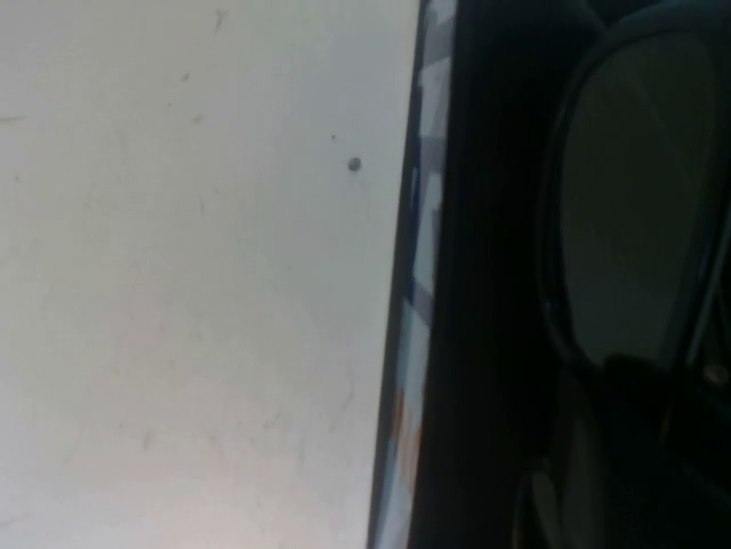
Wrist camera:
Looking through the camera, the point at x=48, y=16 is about 16 cm away.
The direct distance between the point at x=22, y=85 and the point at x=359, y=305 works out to 10 cm.
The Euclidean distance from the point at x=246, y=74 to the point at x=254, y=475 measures 10 cm.
